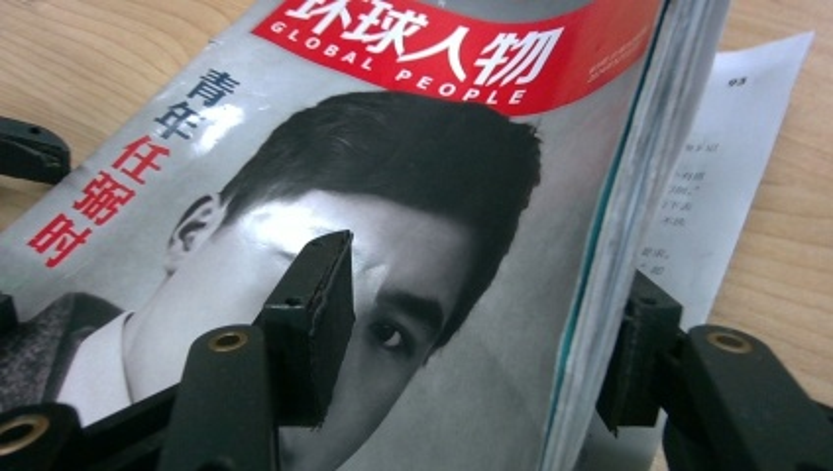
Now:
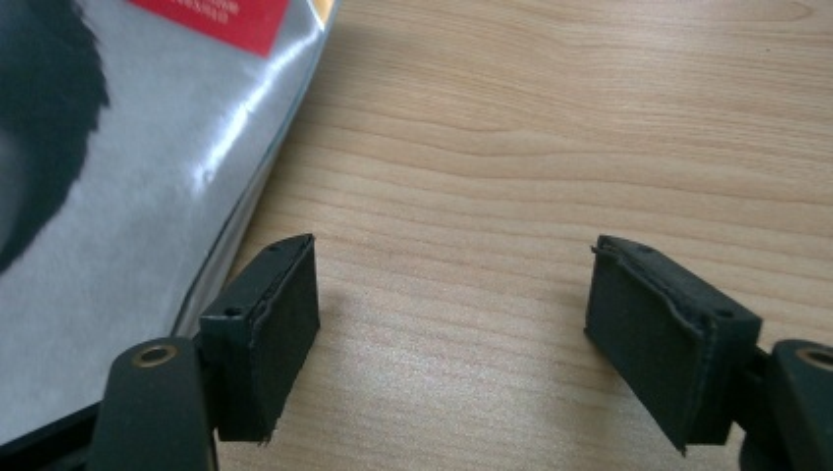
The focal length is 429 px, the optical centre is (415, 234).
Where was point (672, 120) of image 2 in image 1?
out of view
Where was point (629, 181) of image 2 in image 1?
out of view
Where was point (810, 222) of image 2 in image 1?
out of view
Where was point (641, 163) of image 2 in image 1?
out of view
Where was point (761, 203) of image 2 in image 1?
out of view
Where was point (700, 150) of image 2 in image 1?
out of view
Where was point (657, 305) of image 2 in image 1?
on the gripper
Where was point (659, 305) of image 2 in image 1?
on the gripper
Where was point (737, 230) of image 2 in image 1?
out of view
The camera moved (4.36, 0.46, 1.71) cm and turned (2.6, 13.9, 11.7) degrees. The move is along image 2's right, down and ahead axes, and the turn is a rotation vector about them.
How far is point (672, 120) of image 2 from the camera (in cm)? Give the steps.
In image 1: out of view, so can't triangulate
Depth by eye ≈ 13.8 cm
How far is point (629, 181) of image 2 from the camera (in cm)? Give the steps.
In image 1: out of view, so can't triangulate
Depth by eye ≈ 12.6 cm
